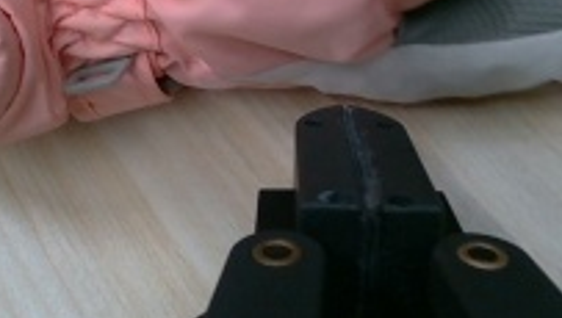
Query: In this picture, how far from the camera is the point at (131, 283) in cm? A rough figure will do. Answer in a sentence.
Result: The depth of the point at (131, 283) is 13 cm.
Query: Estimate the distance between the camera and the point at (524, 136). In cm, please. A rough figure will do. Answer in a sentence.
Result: Measured from the camera, the point at (524, 136) is 13 cm away.
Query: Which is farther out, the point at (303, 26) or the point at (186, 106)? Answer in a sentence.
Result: Given the point at (303, 26) and the point at (186, 106), the farther one from the lens is the point at (186, 106).
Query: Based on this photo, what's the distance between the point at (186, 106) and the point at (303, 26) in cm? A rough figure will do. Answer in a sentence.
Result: Between the point at (186, 106) and the point at (303, 26), the distance is 4 cm.
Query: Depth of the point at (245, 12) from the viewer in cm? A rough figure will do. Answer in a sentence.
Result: The camera is separated from the point at (245, 12) by 11 cm.
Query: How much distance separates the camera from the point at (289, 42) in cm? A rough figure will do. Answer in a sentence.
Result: The camera sees the point at (289, 42) at a depth of 12 cm.
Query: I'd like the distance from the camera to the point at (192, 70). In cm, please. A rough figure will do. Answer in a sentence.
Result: In camera coordinates, the point at (192, 70) has a depth of 13 cm.
